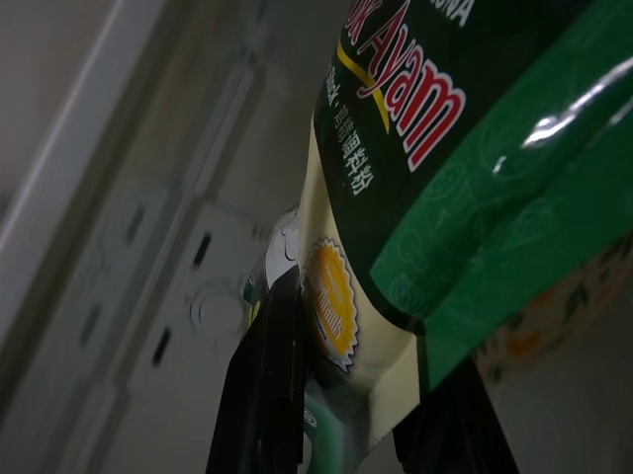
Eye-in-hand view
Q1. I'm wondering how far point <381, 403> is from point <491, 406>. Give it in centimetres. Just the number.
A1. 1.8

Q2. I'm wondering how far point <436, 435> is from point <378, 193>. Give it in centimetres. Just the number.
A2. 4.2

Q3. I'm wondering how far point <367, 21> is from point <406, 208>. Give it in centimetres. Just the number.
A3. 4.9

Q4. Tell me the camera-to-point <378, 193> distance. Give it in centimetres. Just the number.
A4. 6.6

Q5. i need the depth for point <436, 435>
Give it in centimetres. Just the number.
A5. 6.7

